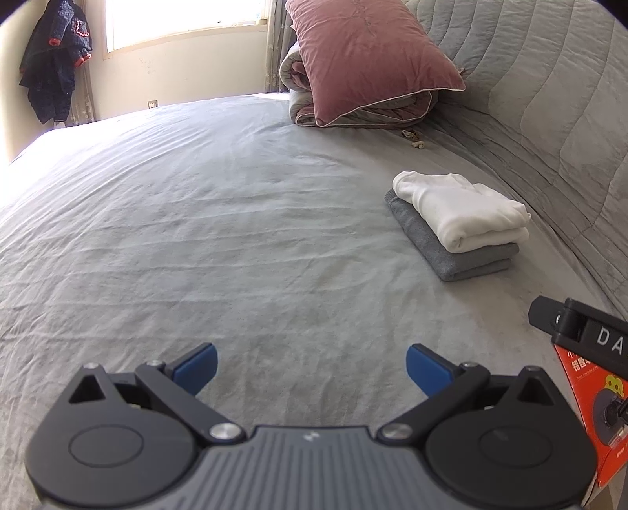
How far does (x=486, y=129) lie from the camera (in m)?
0.628

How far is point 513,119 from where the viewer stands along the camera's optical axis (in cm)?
51.2

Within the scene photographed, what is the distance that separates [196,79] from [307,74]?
180.1 centimetres

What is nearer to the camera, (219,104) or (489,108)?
(489,108)

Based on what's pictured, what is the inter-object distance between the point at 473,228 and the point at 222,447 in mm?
373

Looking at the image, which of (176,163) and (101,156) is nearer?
(176,163)

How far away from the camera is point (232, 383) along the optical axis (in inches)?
9.90

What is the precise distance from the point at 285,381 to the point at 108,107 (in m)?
2.755

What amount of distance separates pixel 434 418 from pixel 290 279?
0.296m

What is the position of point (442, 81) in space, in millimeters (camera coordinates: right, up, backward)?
(314, 468, -538)

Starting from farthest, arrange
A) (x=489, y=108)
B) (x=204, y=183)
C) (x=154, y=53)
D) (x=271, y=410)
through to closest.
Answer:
(x=154, y=53) → (x=489, y=108) → (x=204, y=183) → (x=271, y=410)

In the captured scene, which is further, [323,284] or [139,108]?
[139,108]

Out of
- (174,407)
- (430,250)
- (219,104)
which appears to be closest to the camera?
(174,407)

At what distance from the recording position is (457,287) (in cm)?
35.8

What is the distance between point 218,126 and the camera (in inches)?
32.36

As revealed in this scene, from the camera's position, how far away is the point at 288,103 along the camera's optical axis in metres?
1.066

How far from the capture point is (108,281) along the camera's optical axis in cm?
33.3

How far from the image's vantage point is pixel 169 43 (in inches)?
61.66

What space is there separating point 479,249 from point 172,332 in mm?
399

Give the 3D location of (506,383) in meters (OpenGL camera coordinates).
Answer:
(0.064, -0.035, -0.077)

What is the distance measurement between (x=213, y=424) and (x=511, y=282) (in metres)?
0.442

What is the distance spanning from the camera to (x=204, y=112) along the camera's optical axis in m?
0.974

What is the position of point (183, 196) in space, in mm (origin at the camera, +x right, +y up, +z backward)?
(-235, 147, -489)
